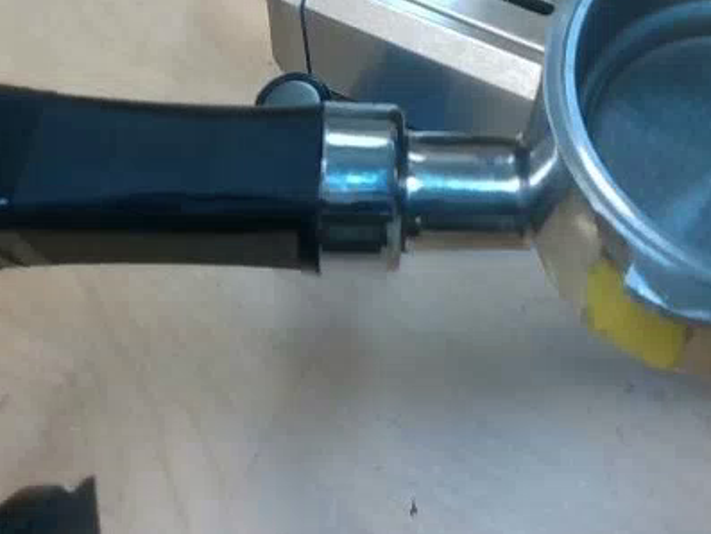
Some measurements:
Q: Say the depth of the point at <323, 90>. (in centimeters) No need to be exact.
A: 33
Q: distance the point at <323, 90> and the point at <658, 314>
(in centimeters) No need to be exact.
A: 21
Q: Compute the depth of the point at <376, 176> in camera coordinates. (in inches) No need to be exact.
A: 6
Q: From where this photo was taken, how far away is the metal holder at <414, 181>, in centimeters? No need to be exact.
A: 16
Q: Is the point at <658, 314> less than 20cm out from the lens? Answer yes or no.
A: Yes.
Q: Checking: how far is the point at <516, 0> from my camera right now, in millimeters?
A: 350
